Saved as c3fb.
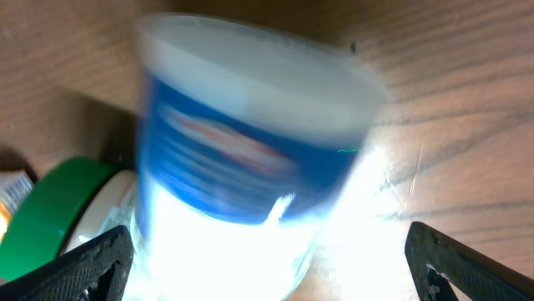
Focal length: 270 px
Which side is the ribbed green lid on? left
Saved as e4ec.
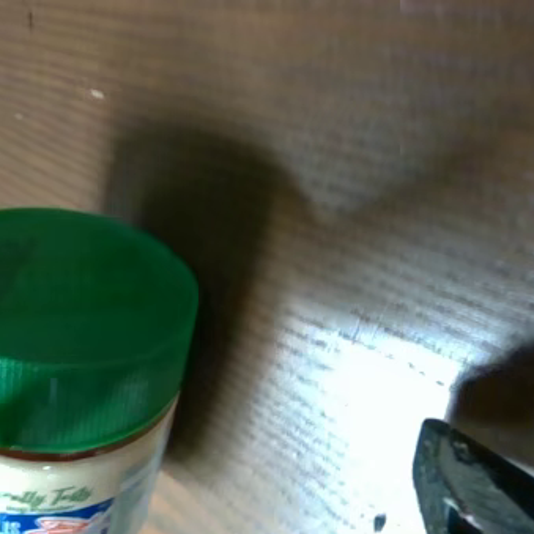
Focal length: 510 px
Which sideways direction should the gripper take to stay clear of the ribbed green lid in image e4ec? right
